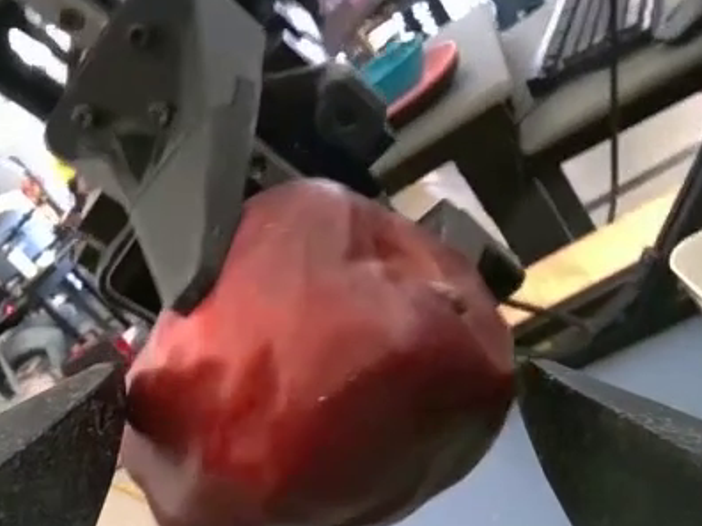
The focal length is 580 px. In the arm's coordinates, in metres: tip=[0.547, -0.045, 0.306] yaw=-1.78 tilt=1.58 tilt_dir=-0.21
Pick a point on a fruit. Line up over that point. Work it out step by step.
Fruit: at (316, 388)
Going straight down, the gripper lands at: (330, 396)
Offset right in the picture ~ 0.005 m, after correcting for the viewing angle (in raw pixels, the point is left of the landing spot)
Offset up in the picture ~ -0.022 m
Picture right, in the arm's axes = (cos(yaw), sin(yaw)) = (cos(-1.78), sin(-1.78)) = (-0.208, -0.978)
Picture up, in the arm's axes = (-sin(yaw), cos(yaw)) = (0.978, -0.208)
Move = offset right * picture right + offset up * picture up = 0.005 * (-0.208, -0.978) + (-0.022) * (0.978, -0.208) = (-0.023, 0.000) m
Goal = tip + move = (0.547, -0.045) + (-0.023, 0.000) = (0.524, -0.045) m
Length of the move = sqrt((-0.023)**2 + 0.000**2) = 0.023 m
Already lined up (within 0.02 m)? 0.023 >= 0.02, so no
